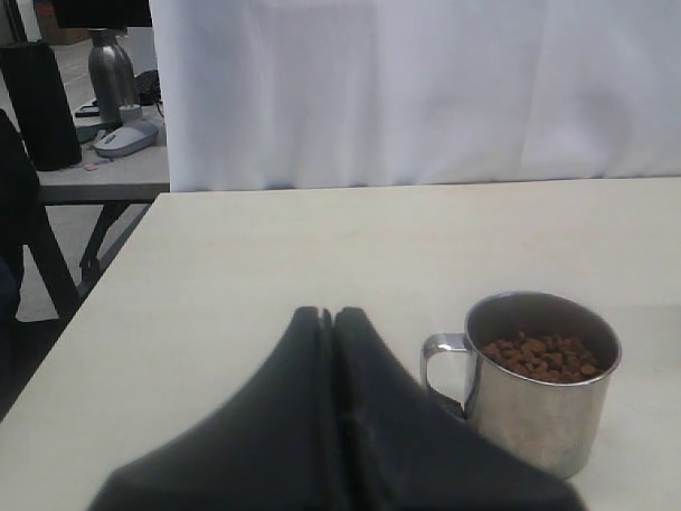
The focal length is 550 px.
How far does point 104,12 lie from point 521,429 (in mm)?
771

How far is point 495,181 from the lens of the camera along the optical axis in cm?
67.9

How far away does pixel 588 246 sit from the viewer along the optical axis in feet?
1.780

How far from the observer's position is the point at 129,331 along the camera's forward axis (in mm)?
453

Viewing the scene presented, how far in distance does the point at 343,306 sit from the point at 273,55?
0.300 m

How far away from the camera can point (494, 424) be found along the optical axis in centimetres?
31.9

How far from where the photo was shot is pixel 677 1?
57.2 cm

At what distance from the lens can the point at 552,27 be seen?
1.914 feet

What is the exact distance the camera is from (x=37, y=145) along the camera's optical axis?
0.748m

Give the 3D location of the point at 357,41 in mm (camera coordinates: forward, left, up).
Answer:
(586, -18, 231)

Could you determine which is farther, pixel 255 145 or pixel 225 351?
pixel 255 145

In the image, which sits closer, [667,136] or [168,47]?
[168,47]

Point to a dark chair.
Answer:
(5, 263)

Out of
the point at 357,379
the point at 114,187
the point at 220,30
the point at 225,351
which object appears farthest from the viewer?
the point at 114,187

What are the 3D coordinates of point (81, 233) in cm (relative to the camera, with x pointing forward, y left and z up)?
(151.8, 71.2, 6.2)

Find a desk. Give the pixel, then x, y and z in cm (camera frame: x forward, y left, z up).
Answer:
(95,183), at (71.1, 31.7, 9.3)

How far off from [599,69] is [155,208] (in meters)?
0.529

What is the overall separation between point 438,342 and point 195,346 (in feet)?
0.615

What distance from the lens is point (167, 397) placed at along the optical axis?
388 millimetres
